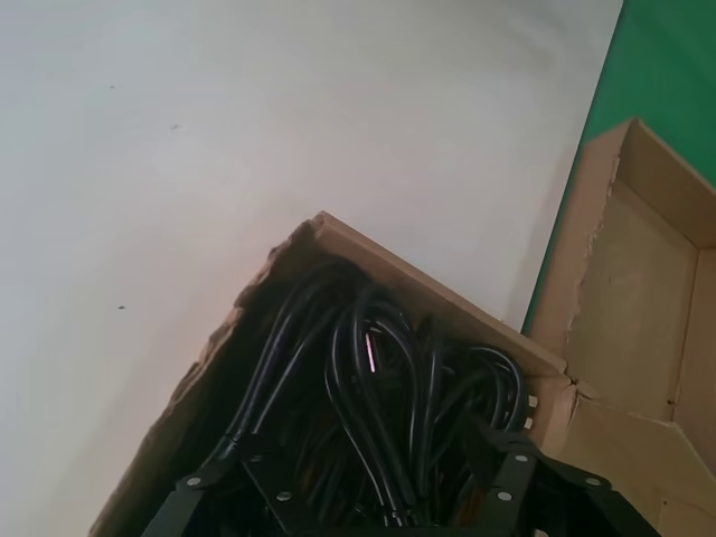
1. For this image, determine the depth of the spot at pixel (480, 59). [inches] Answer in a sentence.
From the viewpoint of this photo, the spot at pixel (480, 59) is 14.8 in away.
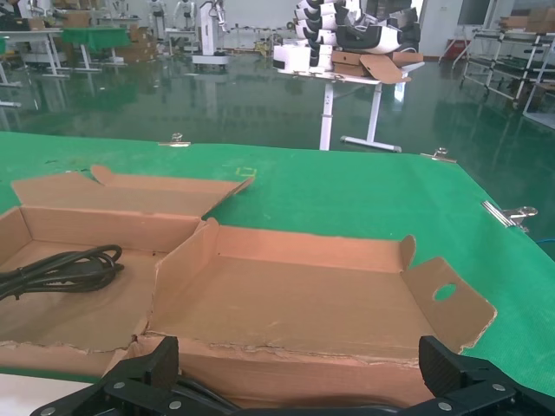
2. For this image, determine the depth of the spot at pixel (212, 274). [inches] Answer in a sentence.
From the viewpoint of this photo, the spot at pixel (212, 274) is 14.7 in away.
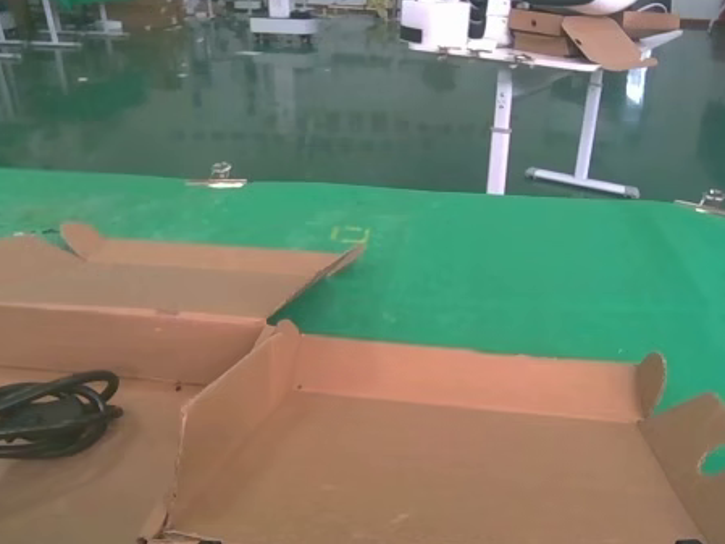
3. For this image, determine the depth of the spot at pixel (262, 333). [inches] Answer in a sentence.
From the viewpoint of this photo, the spot at pixel (262, 333) is 15.5 in away.
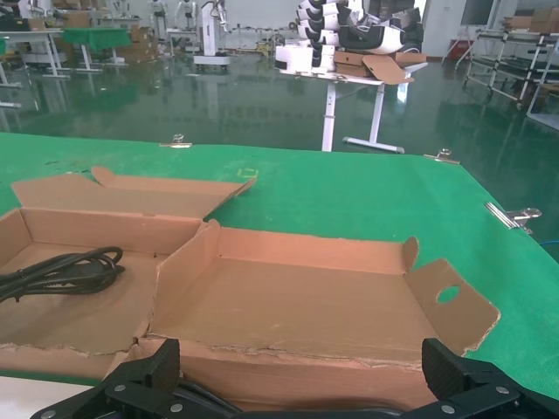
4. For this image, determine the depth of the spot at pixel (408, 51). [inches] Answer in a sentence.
From the viewpoint of this photo, the spot at pixel (408, 51) is 62.1 in away.
